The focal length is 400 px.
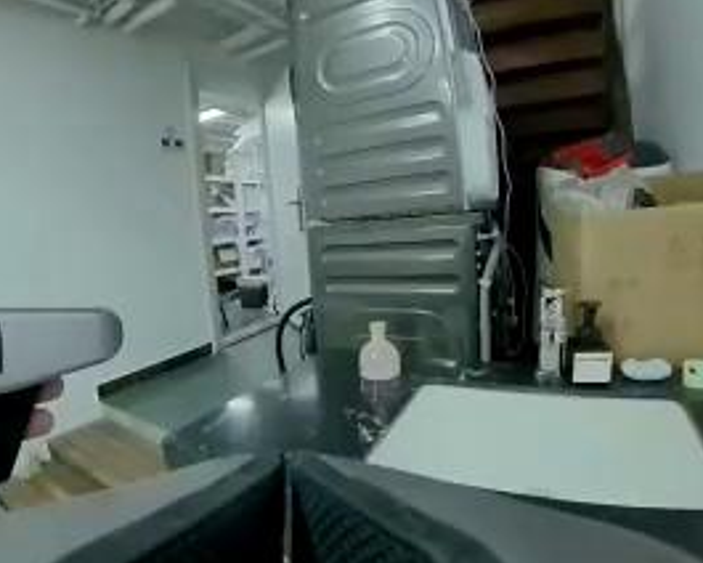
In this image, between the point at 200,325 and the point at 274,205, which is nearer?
the point at 200,325

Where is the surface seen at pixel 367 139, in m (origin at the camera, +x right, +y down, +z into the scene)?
(0.051, -0.397, 1.087)

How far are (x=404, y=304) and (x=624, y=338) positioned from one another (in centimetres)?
58.0

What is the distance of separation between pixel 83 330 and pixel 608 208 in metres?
0.987

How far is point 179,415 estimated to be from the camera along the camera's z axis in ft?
5.941

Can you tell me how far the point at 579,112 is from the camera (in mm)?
2275

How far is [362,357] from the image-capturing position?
2.551 ft

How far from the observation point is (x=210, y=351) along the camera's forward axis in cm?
271.7

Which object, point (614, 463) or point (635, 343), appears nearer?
point (614, 463)

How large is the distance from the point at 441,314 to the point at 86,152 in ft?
6.594

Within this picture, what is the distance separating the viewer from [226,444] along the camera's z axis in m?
0.548

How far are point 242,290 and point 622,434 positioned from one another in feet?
13.278

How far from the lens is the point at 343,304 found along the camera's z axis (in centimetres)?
122.0

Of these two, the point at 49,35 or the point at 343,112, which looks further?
the point at 49,35

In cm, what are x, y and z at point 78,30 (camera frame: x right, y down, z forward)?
(-152.1, -143.3, 170.1)

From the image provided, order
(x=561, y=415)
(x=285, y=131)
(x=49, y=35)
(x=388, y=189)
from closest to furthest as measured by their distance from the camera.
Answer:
(x=561, y=415) → (x=388, y=189) → (x=49, y=35) → (x=285, y=131)

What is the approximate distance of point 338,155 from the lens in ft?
3.720

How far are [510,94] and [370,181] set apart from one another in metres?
1.668

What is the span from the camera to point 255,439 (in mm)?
562

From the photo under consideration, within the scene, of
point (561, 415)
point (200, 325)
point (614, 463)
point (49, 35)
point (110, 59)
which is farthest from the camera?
point (200, 325)

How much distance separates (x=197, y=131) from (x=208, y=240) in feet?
2.570

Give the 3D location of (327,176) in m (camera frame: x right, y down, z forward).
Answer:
(-0.067, -0.311, 1.163)

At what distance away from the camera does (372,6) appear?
99.5 centimetres
